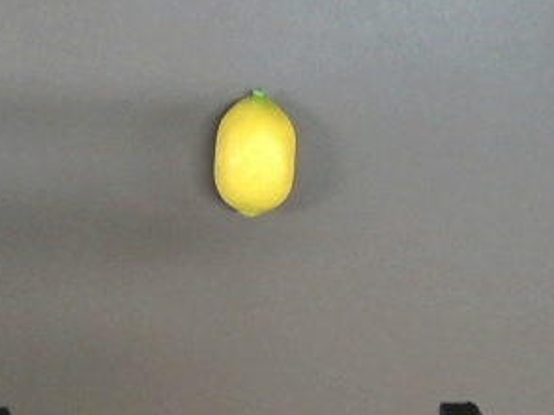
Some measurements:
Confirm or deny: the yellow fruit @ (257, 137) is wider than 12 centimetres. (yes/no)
no
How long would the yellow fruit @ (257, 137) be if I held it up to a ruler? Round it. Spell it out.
nine centimetres
